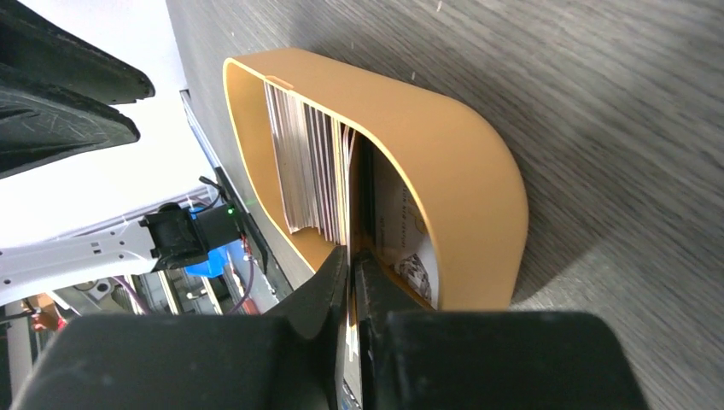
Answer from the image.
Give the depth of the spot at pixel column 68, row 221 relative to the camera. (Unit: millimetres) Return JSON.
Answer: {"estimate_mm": 786}
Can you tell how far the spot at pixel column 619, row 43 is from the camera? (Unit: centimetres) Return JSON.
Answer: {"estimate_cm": 7.9}
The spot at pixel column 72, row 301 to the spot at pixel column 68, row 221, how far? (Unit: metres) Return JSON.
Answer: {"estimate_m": 0.172}
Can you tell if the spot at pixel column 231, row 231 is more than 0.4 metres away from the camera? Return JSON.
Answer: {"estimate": true}
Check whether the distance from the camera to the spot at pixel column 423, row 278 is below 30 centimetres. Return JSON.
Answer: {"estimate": true}
